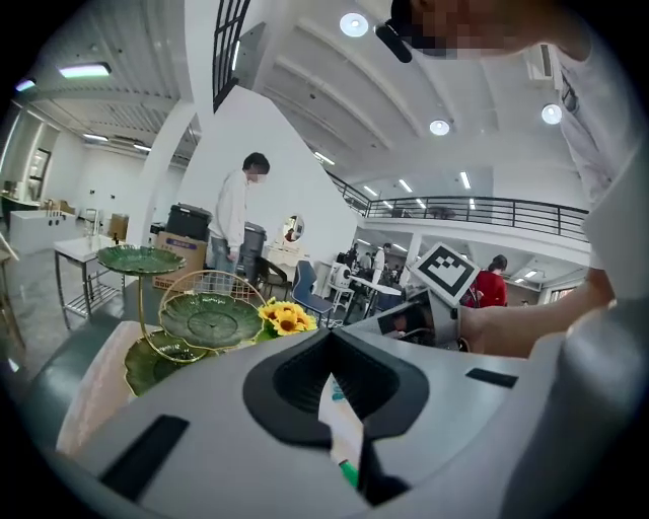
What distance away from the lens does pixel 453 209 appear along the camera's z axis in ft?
12.727

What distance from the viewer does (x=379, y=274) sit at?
2176 millimetres

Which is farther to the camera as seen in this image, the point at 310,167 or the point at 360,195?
the point at 360,195

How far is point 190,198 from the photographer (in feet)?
6.359

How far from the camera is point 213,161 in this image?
2011 mm

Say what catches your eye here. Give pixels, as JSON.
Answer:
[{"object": "thin white packet", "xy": [343, 426]}]

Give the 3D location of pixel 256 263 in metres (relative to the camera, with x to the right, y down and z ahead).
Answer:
(-1.040, 0.107, 2.132)

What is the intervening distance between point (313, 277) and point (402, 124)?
6285 millimetres

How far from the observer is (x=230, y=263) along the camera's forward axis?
1.161 metres

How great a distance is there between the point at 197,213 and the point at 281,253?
4.945ft

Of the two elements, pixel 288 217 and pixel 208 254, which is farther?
pixel 288 217

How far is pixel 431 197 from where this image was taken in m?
4.440

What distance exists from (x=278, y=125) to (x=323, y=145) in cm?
509.3

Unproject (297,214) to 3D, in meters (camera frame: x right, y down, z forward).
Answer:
(-0.605, -0.863, 3.086)

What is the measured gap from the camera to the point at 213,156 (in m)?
1.989

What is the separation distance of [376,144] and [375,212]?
3.042 metres

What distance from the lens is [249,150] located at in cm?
229.5

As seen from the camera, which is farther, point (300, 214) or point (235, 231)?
point (300, 214)
